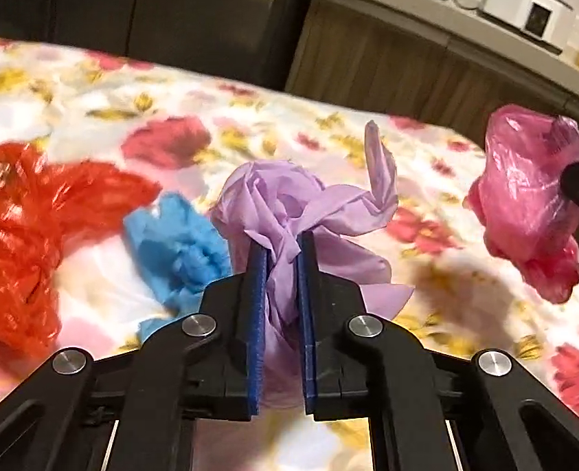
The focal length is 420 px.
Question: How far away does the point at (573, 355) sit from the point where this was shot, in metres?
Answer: 0.267 m.

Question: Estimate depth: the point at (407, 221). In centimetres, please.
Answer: 33.5 cm.

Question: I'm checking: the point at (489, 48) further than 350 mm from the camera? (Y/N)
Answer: Y.

